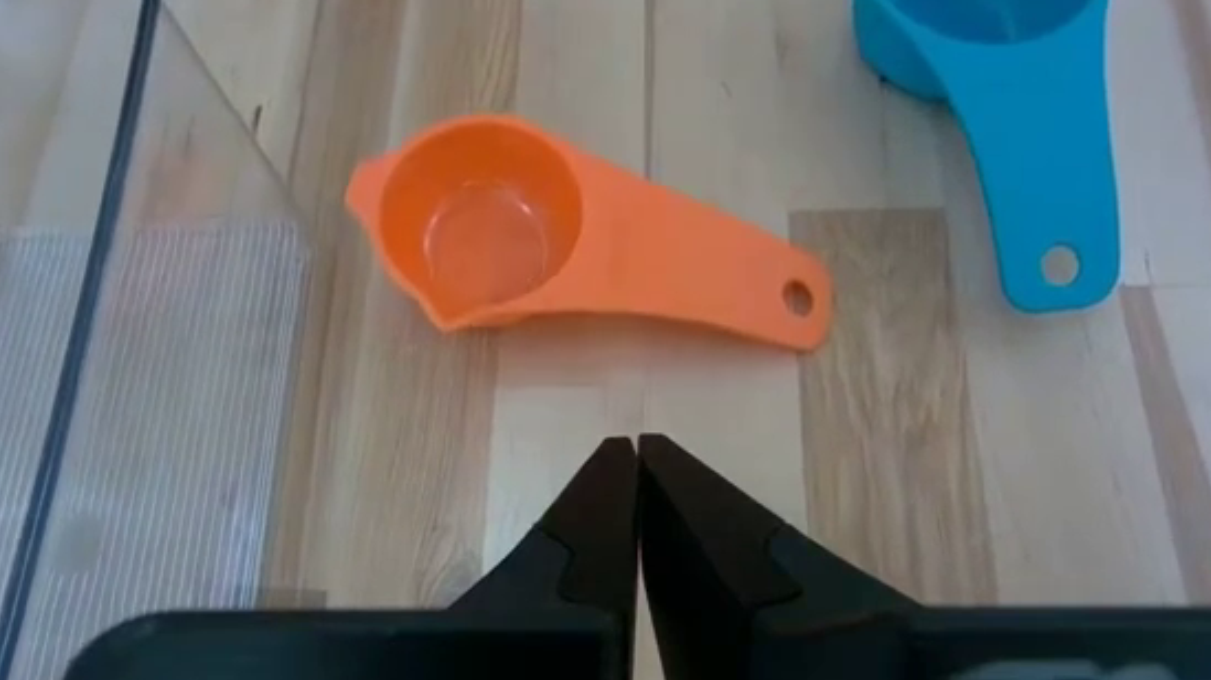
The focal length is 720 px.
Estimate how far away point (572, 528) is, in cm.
7.3
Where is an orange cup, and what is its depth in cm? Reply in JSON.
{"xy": [519, 228], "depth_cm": 21.8}
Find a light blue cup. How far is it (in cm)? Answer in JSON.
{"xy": [980, 7], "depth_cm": 22.1}
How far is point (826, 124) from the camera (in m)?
0.223
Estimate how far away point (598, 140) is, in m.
0.231
